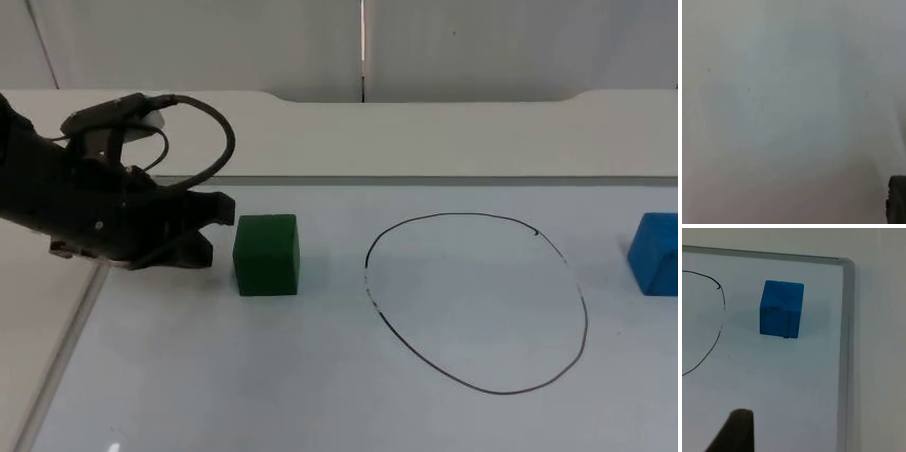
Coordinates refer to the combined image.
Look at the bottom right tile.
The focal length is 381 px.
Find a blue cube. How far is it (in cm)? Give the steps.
Pixel: (782, 309)
Edge pixels: (776, 336), (784, 282)
Size in the image = sqrt((784 - 776)**2 + (336 - 282)**2) = 55 px
Real size ~ 6.9 cm
Depth = focal length * real size / size in the image = 381 * 6.9 / 55 = 47.8 cm
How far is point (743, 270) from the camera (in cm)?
57.8
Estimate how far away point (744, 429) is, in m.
0.10
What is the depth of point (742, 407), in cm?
42.4
